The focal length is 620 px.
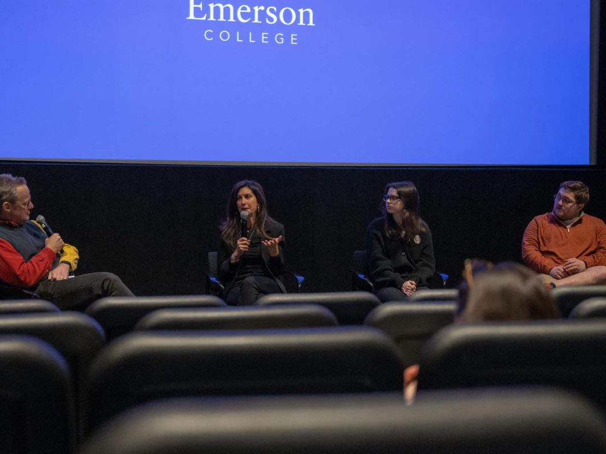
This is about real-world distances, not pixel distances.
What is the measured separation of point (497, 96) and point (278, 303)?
433 centimetres

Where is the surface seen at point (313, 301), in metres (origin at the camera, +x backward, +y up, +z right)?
(-1.91, -0.23, 0.03)

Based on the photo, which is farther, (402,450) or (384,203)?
(384,203)

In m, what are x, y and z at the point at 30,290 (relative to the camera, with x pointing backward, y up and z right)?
(-3.64, -0.37, -1.60)

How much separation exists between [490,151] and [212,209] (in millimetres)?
2521

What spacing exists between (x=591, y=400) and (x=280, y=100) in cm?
448

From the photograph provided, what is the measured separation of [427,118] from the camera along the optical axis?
547 cm

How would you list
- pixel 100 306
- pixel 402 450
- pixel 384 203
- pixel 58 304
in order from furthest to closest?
1. pixel 384 203
2. pixel 58 304
3. pixel 100 306
4. pixel 402 450

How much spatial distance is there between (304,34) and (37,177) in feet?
7.99

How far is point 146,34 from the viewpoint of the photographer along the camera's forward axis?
193 inches

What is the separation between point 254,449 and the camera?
0.47 metres

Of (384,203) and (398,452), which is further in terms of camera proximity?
(384,203)

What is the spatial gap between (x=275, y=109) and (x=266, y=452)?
4.87 metres

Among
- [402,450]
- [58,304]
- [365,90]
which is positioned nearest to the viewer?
[402,450]

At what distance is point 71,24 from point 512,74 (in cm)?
376

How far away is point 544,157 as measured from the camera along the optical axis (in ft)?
18.8

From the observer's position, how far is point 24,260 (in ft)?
12.0

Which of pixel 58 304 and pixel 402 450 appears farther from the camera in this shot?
pixel 58 304

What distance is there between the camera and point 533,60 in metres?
5.66

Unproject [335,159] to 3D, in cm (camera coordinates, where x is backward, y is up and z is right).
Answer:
(-534, 58, 28)

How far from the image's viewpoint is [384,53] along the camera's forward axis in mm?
5373

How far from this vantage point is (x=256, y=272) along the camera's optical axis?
4.37 metres

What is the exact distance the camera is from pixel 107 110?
4860mm
